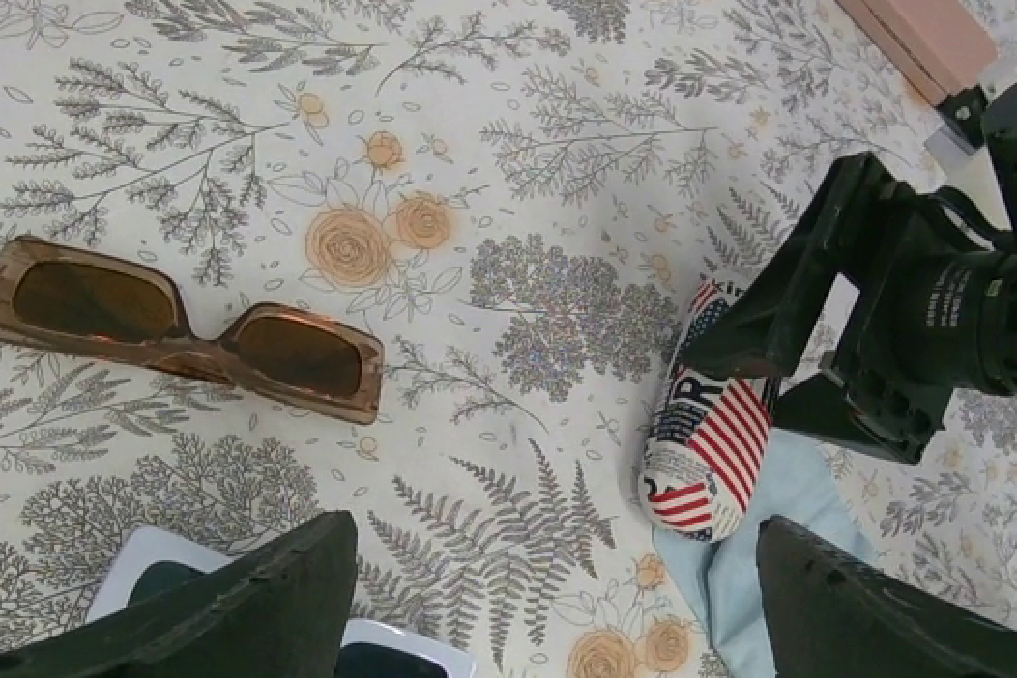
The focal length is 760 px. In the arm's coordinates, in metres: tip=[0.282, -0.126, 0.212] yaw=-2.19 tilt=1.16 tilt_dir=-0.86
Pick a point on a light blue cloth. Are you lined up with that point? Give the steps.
Light blue cloth: pixel (716, 574)
Spot straight below the gripper: (334, 571)
Error right in the image ≈ 0.198 m
Error up in the image ≈ 0.005 m
Image right, in the arm's axes = (cos(yaw), sin(yaw)) = (cos(-2.19), sin(-2.19)) = (-0.580, -0.814)
Image up, in the arm's axes = (-sin(yaw), cos(yaw)) = (0.814, -0.580)
Move = error right * image right + error up * image up = 0.198 * (-0.580, -0.814) + 0.005 * (0.814, -0.580) = (-0.111, -0.164) m
New position = tip + move = (0.282, -0.126) + (-0.111, -0.164) = (0.171, -0.290) m
Length of the move = sqrt((-0.111)^2 + (-0.164)^2) = 0.198 m
Lined up (within 0.02 m)? 0.198 >= 0.02, so no
